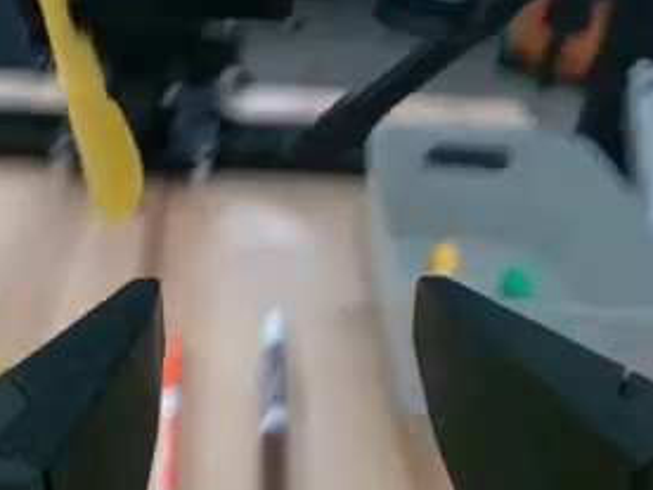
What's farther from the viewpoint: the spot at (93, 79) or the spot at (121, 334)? The spot at (93, 79).
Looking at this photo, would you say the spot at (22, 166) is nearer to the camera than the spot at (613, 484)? No.
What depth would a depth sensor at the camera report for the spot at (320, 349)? 43.4 centimeters.
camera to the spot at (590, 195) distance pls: 50.2 centimeters.
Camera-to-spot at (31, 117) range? 61.6 centimeters.
